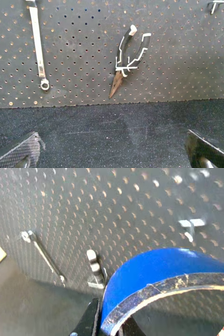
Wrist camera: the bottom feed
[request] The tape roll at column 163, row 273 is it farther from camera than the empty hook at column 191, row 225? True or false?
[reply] False.
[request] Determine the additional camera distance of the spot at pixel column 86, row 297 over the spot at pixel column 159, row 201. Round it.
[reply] Roughly 26 cm.
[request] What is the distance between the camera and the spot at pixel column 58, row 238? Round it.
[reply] Roughly 37 cm.
